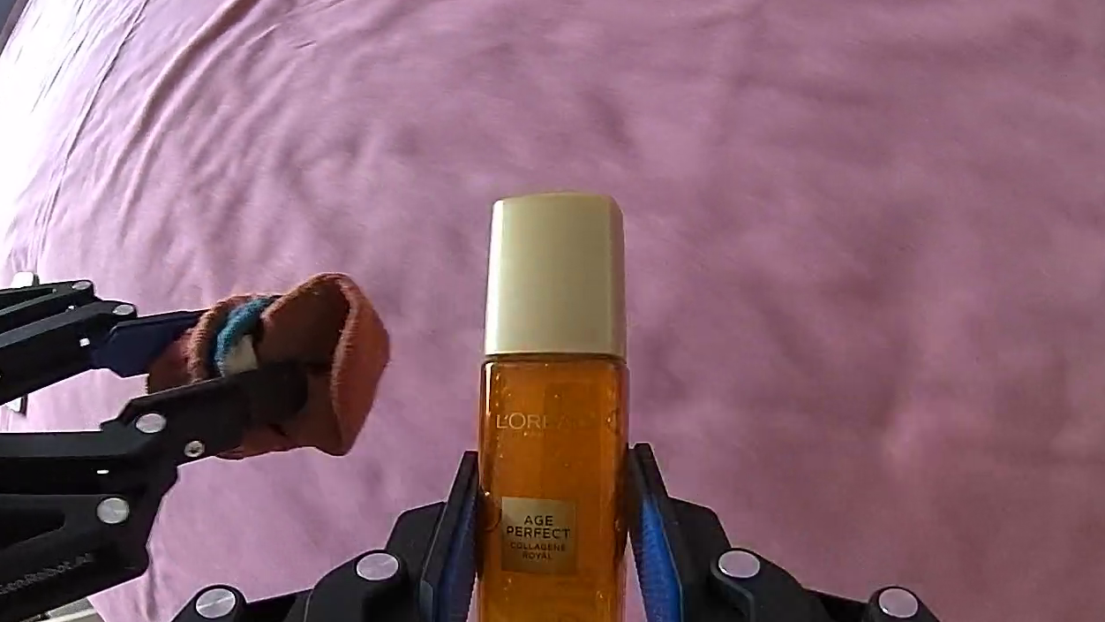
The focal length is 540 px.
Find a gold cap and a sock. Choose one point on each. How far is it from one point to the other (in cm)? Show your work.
Gold cap: pixel (555, 277), depth ≈ 10.9 cm
Sock: pixel (345, 353), depth ≈ 12.7 cm
Difference across the image ≈ 5.4 cm
Depth difference = 12.7 − 10.9 = 1.8 cm
Straight-line distance = √(difference across the image² + depth difference²) = √(5.4² + 1.8²) = 5.7 cm
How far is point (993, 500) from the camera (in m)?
0.178
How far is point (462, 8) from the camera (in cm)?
27.6
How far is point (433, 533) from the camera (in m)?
0.090
